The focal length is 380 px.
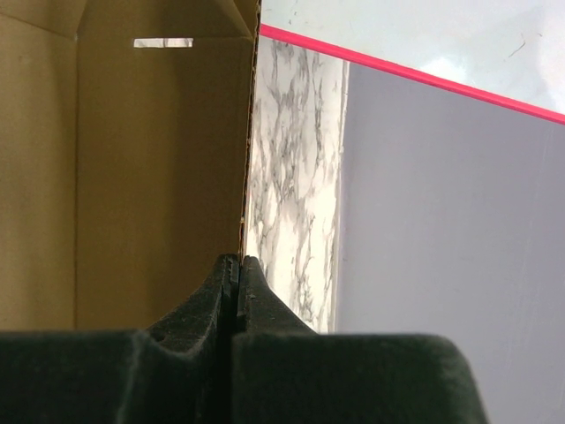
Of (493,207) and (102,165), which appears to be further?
(493,207)

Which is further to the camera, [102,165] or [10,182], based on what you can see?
[102,165]

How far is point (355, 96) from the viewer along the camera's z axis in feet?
1.80

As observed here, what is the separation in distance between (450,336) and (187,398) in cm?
58.0

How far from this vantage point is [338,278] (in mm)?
611

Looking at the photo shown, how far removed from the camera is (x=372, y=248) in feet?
1.91

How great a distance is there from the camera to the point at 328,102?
48.0 cm

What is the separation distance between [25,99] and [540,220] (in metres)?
0.52

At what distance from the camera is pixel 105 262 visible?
18.7cm

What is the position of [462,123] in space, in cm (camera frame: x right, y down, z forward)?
(22.2, -11.0, 49.2)

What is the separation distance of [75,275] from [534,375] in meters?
0.56

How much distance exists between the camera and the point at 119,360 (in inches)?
1.23

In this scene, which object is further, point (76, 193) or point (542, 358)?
point (542, 358)

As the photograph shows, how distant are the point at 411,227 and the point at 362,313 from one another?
16.2cm

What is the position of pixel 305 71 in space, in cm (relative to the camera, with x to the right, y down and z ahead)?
(2.4, -15.1, 41.3)

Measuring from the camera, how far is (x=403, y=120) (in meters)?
0.53

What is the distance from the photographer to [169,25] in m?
0.17
